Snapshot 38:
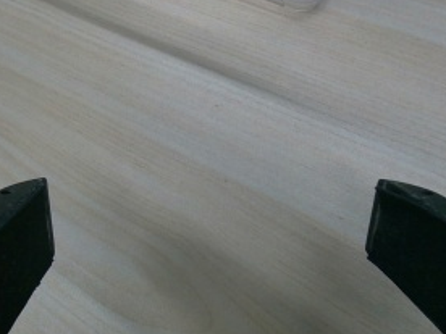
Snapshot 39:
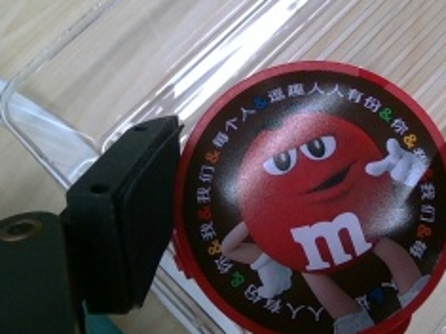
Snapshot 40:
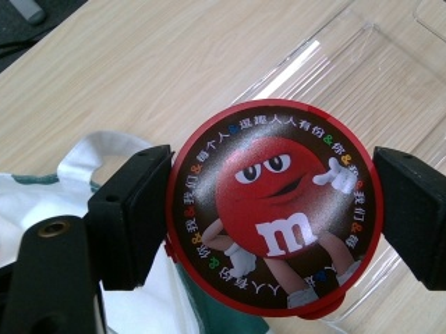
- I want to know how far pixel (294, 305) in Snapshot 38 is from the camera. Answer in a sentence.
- Relative to the camera, pixel (294, 305) in Snapshot 38 sits at a depth of 11.8 cm.
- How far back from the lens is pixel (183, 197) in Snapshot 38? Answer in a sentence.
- Looking through the camera, pixel (183, 197) in Snapshot 38 is about 13.1 cm away.
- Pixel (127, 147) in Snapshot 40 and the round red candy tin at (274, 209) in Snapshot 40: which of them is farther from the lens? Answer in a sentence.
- For pixel (127, 147) in Snapshot 40 versus the round red candy tin at (274, 209) in Snapshot 40, the deeper object is pixel (127, 147) in Snapshot 40.
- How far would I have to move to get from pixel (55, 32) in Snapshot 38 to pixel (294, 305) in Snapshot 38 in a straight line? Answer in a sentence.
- In the real scene, pixel (55, 32) in Snapshot 38 and pixel (294, 305) in Snapshot 38 are separated by 15.5 cm, point to point.
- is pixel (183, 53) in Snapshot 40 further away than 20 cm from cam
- Yes.
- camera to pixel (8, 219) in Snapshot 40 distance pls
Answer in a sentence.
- The camera's distance to pixel (8, 219) in Snapshot 40 comes out to 27.3 cm.
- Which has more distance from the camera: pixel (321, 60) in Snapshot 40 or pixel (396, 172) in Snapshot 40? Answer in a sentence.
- Measured from the camera, the farther of pixel (396, 172) in Snapshot 40 and pixel (321, 60) in Snapshot 40 is pixel (321, 60) in Snapshot 40.
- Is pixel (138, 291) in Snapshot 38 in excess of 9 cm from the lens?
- Yes.
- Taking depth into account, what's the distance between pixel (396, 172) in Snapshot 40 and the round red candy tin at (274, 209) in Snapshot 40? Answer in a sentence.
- The segment joining pixel (396, 172) in Snapshot 40 and the round red candy tin at (274, 209) in Snapshot 40 has a length of 3.5 cm.
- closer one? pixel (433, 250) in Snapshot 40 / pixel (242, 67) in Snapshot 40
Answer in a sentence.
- Comparing pixel (433, 250) in Snapshot 40 and pixel (242, 67) in Snapshot 40, the smaller distance from the camera belongs to pixel (433, 250) in Snapshot 40.
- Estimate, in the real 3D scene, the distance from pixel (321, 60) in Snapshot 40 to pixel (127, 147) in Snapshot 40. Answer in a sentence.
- Pixel (127, 147) in Snapshot 40 lies at a distance from pixel (321, 60) in Snapshot 40 of about 21.7 cm.
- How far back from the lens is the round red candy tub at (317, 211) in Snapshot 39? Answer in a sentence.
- In camera coordinates, the round red candy tub at (317, 211) in Snapshot 39 has a depth of 8.1 cm.
